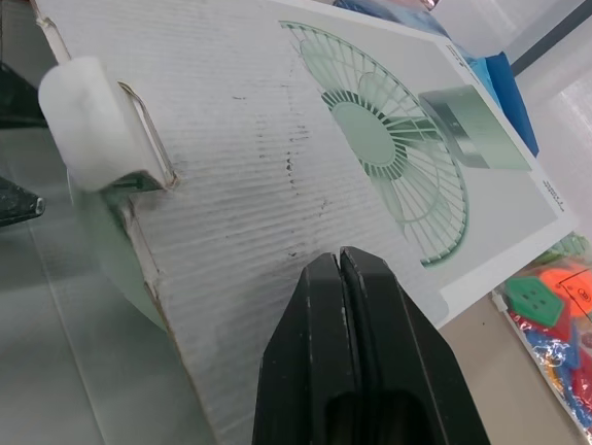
Between the spot at (482, 257) and the spot at (407, 44), the one closer to the camera is the spot at (482, 257).
The camera is separated from the spot at (406, 246) by 0.13m.
Looking through the camera, the spot at (343, 174) is about 0.13m away.
